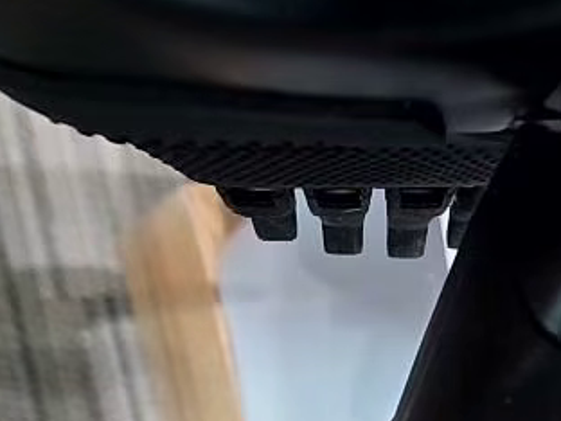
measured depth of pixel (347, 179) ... 8.7 cm
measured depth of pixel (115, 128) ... 7.4 cm
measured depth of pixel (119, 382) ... 59.3 cm
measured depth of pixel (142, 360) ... 61.1 cm
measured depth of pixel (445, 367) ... 6.6 cm
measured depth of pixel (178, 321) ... 54.3 cm
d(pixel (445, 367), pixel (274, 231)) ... 9.7 cm
